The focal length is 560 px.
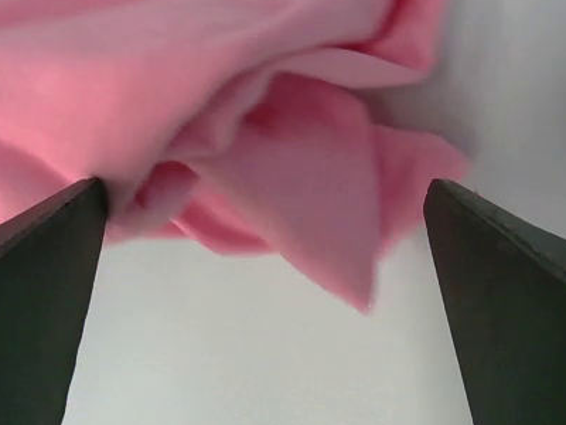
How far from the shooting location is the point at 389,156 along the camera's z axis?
229 millimetres

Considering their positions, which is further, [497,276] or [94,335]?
[94,335]

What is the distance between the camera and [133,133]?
14.5 cm

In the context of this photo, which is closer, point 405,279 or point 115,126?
point 115,126

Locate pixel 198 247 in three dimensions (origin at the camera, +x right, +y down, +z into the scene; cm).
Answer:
(-5.3, 2.1, 34.8)

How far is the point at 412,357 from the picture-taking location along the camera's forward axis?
256mm

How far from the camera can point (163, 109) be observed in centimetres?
14.8

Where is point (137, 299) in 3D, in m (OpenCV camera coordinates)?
(-0.102, 0.061, 0.390)

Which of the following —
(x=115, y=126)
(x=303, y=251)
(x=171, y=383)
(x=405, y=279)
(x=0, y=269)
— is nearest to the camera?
(x=0, y=269)

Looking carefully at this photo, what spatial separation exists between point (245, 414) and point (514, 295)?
0.831 feet

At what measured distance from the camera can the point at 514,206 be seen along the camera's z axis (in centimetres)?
22.4

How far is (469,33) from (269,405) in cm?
21.7

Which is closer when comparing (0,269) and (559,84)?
(0,269)

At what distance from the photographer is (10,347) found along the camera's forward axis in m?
0.096

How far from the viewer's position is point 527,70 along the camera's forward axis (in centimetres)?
21.9

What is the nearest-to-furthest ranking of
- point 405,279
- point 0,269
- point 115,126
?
point 0,269, point 115,126, point 405,279

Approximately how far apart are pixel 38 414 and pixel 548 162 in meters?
0.193

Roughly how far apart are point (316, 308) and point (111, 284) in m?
0.188

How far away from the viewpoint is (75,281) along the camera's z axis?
0.127 meters

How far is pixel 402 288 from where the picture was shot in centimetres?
25.8

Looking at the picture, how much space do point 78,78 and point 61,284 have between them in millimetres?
62

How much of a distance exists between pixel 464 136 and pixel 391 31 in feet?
0.179

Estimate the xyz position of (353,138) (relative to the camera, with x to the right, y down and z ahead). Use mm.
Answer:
(28, -30, 222)
